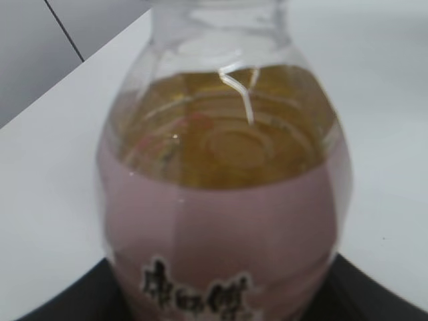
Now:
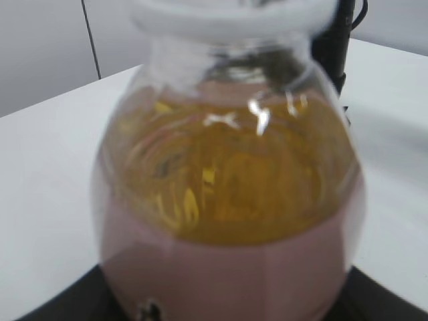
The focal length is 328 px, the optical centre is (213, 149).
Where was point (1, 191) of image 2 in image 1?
[29, 193]
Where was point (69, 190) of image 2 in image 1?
[88, 176]
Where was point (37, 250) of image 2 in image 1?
[76, 235]
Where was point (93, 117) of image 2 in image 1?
[89, 101]
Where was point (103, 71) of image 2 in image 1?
[86, 50]
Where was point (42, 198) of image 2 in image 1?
[66, 190]
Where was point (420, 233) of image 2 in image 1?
[427, 126]
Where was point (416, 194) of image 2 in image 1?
[418, 89]
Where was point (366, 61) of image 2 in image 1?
out of view
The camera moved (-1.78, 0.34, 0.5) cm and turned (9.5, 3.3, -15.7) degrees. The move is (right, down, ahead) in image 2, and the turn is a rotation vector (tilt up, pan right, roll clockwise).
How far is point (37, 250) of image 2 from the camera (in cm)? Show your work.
Match in image 1: (76, 235)
Lens distortion: small
With the camera's turn undone = (76, 235) rotated by (-9.5, -3.3, 15.7) degrees = (18, 252)
Parallax in x = 18 - 37 = -19 px
Pixels from centre = 18 - 213 = -195 px
Depth = (focal length * move right - pixels from centre * move ahead) / parallax = (328 * (-1.78) - (-195) * 0.5) / (-19) = (-583.84 - (-97.5)) / (-19) = -486.34 / (-19) = 25.6 cm
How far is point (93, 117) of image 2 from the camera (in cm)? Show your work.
Match in image 1: (89, 101)
Lens distortion: small
With the camera's turn undone = (89, 101) rotated by (-9.5, -3.3, 15.7) degrees = (80, 120)
Parallax in x = 80 - 93 = -13 px
Pixels from centre = 80 - 213 = -133 px
Depth = (focal length * move right - pixels from centre * move ahead) / parallax = (328 * (-1.78) - (-133) * 0.5) / (-13) = (-583.84 - (-66.5)) / (-13) = -517.34 / (-13) = 39.8 cm
